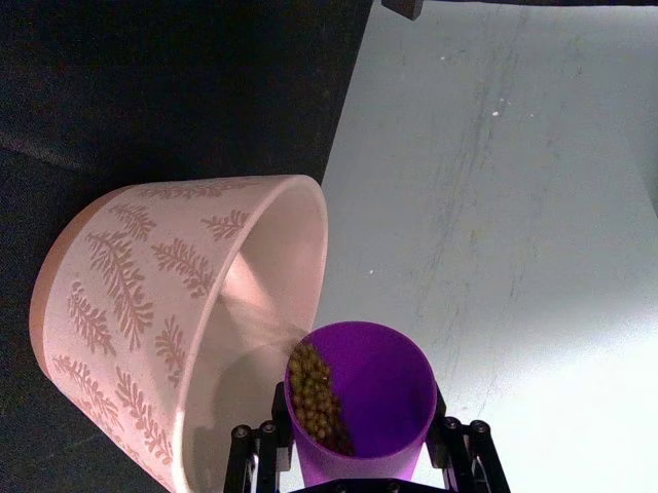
[request] How far into the scene is pixel (473, 383), counting from the camera?
[reply] ~662 millimeters
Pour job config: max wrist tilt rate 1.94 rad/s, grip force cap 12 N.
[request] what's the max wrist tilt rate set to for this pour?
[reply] The max wrist tilt rate is 1.94 rad/s.
[request] Estimate the camera's range to the bowl seen at (134, 288).
[reply] ~120 millimeters
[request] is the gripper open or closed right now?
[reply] Closed around an object
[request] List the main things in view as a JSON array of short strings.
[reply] ["purple cup", "small brownish-green pellets", "pink leaf-patterned pot", "black gripper", "scuffed grey-white surface", "black surface"]
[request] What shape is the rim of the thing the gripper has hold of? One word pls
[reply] Round
